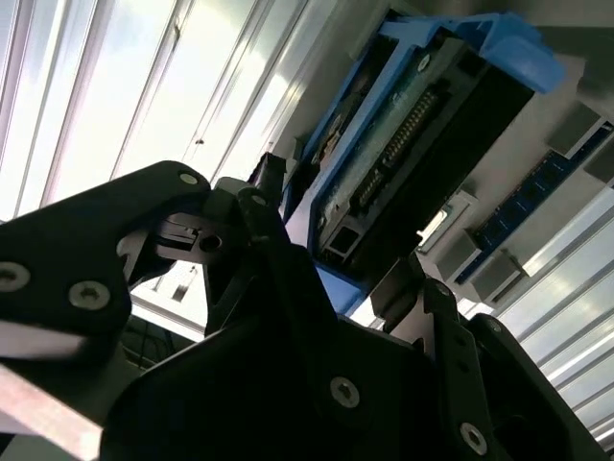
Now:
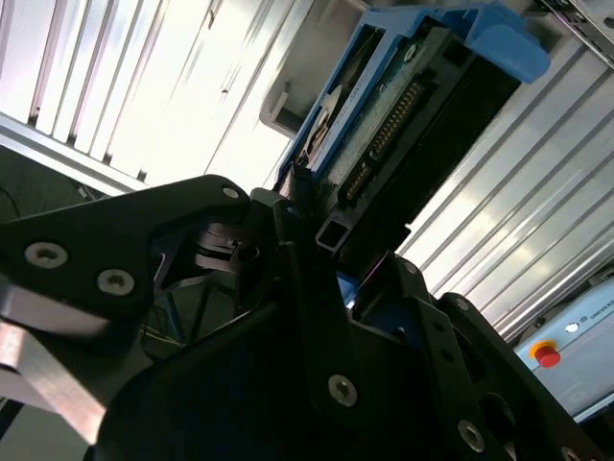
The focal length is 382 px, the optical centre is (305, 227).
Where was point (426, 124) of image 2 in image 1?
moved
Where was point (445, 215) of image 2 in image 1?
[514, 309]
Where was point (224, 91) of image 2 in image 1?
[200, 142]
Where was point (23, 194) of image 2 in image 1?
hidden
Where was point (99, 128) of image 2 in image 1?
[26, 187]
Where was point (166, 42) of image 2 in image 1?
[111, 70]
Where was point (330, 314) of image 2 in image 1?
on the gripper
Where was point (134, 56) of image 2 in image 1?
[66, 89]
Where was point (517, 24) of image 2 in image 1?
on the gripper
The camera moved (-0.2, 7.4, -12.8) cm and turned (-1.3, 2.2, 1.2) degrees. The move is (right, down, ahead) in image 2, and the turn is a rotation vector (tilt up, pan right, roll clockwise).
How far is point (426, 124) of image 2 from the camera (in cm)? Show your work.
Match in image 1: it moved, so can't triangulate
Estimated depth ≈ 10.6 cm
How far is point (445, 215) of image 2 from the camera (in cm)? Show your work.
Match in image 1: (514, 309)
Lens distortion: small
Corrected for the turn = (514, 309) rotated by (1.3, -2.2, -1.2) degrees = (496, 294)
Shift in y = 294 − 215 = 79 px
Pixels from centre = 294 − 227 = 67 px
Depth = (focal length × move down − pixels from centre × move ahead) ÷ shift = (382 × 7.4 − 67 × (-12.8)) ÷ 79 = (2826.8 − (-857.6)) ÷ 79 = 3684.4 ÷ 79 = 46.6 cm
